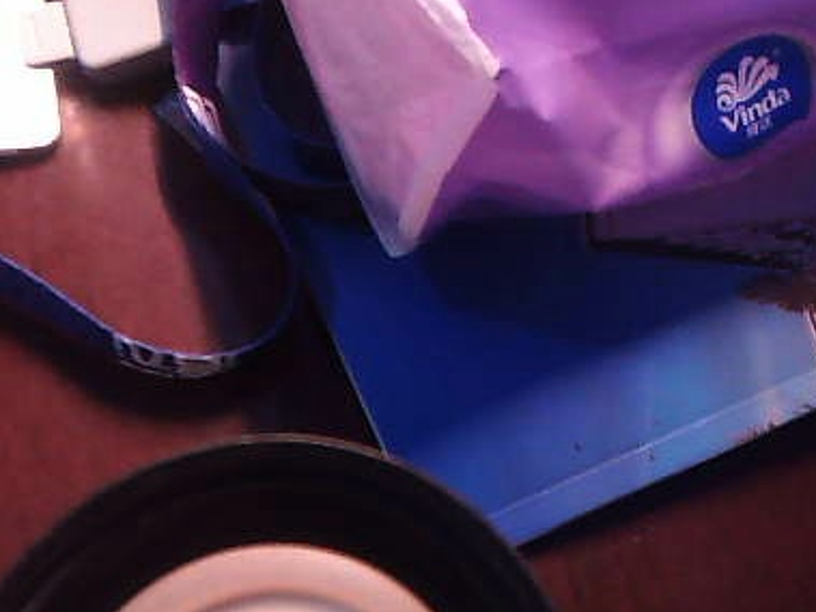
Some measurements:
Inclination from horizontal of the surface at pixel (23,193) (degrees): 0
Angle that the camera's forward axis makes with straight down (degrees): 24
